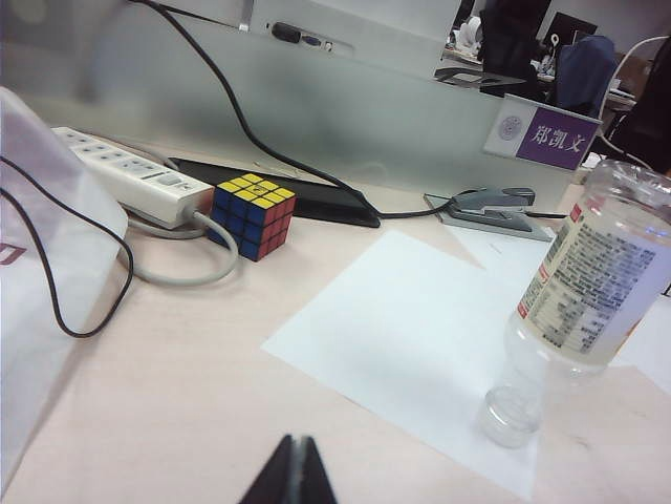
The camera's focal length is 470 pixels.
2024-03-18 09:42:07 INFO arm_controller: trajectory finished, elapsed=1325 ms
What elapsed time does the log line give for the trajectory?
The log line gives an elapsed time of 1325 ms.

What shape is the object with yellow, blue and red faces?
It is shaped like a cube.

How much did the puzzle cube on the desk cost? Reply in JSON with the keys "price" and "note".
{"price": null, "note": "The photo can't show what the cube cost, so I can't tell."}

Between the point at (640, 370) and the point at (364, 203), how much farther out is the latter? (Unit: metres) Return JSON.
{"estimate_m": 0.139}

Tell me if the point at (192, 465) is farther away than the point at (525, 38). Return JSON.
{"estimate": false}

The plastic bottle at (583, 306) is how far from the camera? (Unit: metres) Return JSON.
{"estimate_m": 0.273}

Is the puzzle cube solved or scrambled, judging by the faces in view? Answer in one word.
Solved

